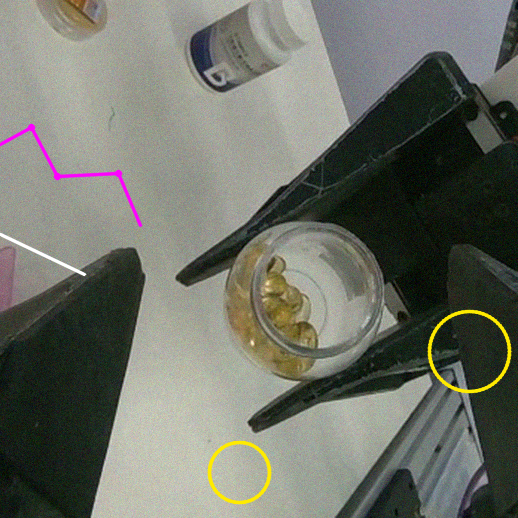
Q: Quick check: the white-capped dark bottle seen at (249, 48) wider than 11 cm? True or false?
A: false
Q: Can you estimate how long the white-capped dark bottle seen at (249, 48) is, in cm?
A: 9.2 cm
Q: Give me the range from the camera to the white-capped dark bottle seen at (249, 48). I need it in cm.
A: 41.2 cm
